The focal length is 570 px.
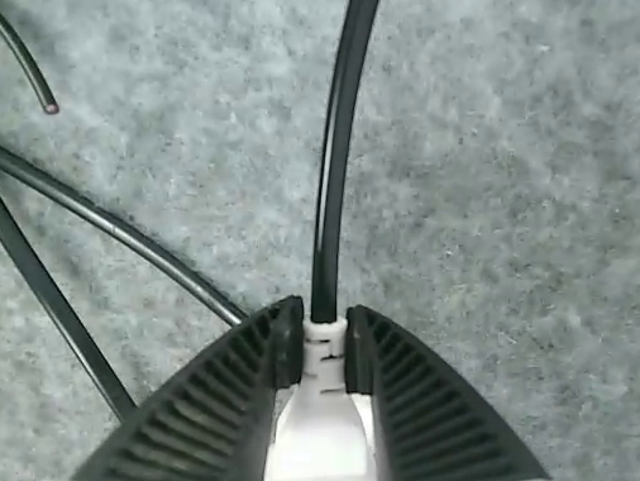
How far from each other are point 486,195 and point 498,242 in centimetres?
1.4

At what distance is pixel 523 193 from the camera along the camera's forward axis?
0.15 m

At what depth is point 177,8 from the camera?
5.95 inches

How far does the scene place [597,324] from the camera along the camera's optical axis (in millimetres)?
159

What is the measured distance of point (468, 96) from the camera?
152 mm

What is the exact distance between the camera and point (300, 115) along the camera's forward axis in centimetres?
15.4

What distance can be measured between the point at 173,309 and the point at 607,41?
13.8 cm

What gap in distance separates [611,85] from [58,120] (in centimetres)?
14.8

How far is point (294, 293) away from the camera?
16.0cm

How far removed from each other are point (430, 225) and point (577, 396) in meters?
0.07

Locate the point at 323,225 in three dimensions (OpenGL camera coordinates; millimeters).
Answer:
(1, 3, -123)

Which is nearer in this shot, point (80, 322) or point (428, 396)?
point (428, 396)

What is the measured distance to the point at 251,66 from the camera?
0.500ft

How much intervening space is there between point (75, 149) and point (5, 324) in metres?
0.05

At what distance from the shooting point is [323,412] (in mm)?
130

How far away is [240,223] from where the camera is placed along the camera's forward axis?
158 mm

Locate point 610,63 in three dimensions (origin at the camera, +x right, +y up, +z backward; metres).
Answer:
(0.078, 0.047, -0.150)

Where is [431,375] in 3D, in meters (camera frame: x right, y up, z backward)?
(0.021, -0.025, -0.106)

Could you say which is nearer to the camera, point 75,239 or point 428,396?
point 428,396
